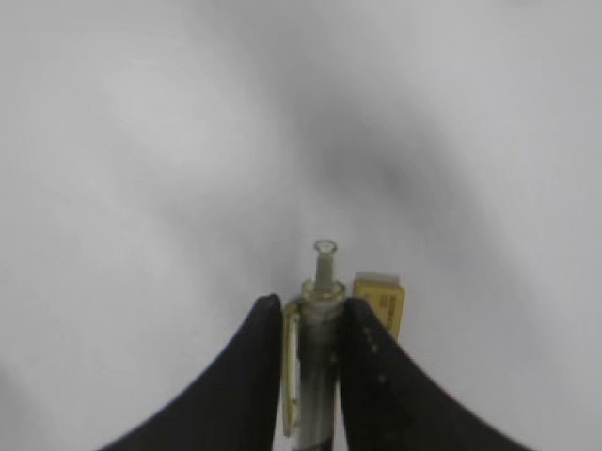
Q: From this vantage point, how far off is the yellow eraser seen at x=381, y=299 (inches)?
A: 8.3 inches
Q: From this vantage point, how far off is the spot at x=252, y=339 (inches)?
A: 3.7 inches
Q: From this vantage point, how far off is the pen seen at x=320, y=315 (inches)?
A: 4.3 inches
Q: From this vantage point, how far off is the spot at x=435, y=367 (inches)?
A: 9.0 inches
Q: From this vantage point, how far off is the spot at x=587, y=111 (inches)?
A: 8.3 inches
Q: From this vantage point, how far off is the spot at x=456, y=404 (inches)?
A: 2.9 inches
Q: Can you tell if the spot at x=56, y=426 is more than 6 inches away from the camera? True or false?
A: true
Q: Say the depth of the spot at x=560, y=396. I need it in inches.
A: 9.4 inches
